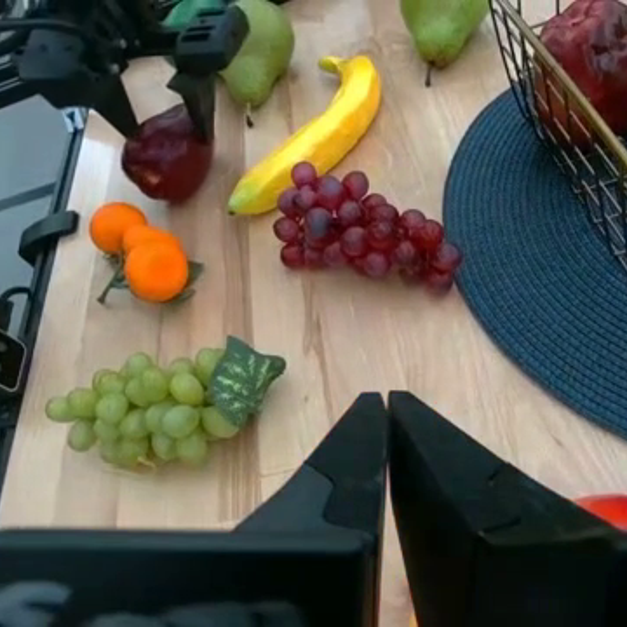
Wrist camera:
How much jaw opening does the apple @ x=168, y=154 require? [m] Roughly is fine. roughly 0.07 m
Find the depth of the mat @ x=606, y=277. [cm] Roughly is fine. roughly 33 cm
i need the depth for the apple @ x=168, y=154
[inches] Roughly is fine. roughly 18 in
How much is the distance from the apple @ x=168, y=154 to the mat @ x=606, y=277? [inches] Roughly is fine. roughly 13 in
